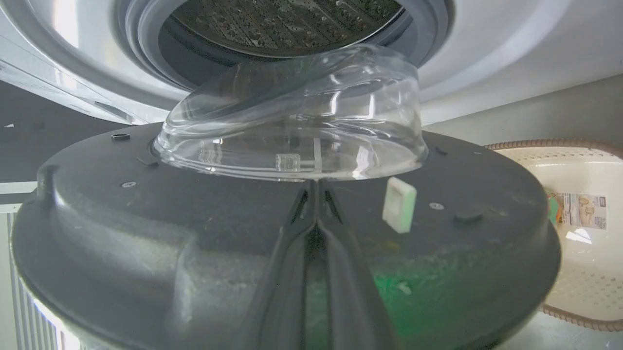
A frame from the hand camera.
### The drum near (287,19) is how far from the camera in centimeters? Tell me briefly.
43.9 cm from the camera.

### Point (226,34) is how far from the camera in centimeters? Tell me briefly.
39.6 cm from the camera.

### Point (495,94) is how far from the camera in centimeters? Tell me briefly.
38.1 cm from the camera.

### Point (470,25) is how far from the camera in centimeters? Tell me briefly.
21.5 cm from the camera.

